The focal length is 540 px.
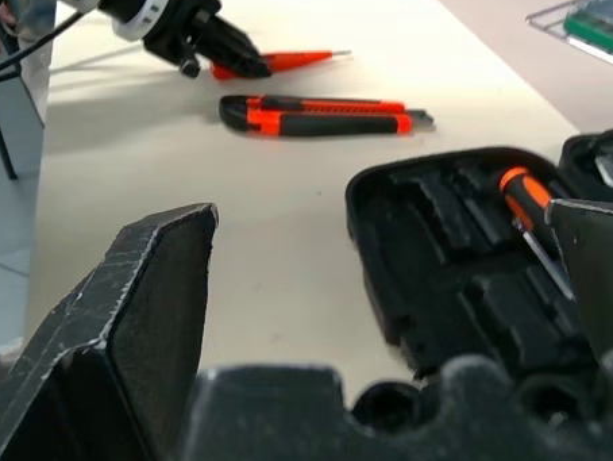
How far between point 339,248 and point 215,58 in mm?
196

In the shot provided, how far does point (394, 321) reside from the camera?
0.24 m

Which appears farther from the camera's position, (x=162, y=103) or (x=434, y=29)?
(x=434, y=29)

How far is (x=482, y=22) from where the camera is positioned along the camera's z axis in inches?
21.10

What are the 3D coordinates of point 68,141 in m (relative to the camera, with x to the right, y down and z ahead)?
(-0.155, -0.059, 0.360)

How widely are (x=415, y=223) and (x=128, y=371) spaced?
0.806 ft

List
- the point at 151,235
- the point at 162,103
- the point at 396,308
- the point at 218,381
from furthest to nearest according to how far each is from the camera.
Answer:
the point at 162,103
the point at 396,308
the point at 151,235
the point at 218,381

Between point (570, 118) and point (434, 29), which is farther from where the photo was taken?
point (434, 29)

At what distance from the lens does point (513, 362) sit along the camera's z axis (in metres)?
0.23

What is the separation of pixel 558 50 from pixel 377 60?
0.19 metres

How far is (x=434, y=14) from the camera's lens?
1.784ft

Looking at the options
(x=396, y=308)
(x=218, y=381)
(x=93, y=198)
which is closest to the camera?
(x=218, y=381)

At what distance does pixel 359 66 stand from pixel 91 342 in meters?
0.42

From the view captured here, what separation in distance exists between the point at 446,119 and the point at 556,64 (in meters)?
0.16

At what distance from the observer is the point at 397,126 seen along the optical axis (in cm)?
37.3

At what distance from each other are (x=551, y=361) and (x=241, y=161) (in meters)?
0.22

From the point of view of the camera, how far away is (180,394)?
0.08m

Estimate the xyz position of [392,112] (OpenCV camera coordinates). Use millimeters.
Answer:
(62, -85, 378)

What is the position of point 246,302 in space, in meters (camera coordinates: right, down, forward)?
(-0.029, 0.035, 0.269)

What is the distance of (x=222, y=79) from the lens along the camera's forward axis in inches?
16.67

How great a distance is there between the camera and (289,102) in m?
0.37

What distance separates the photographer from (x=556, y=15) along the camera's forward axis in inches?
21.94

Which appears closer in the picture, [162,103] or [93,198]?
[93,198]
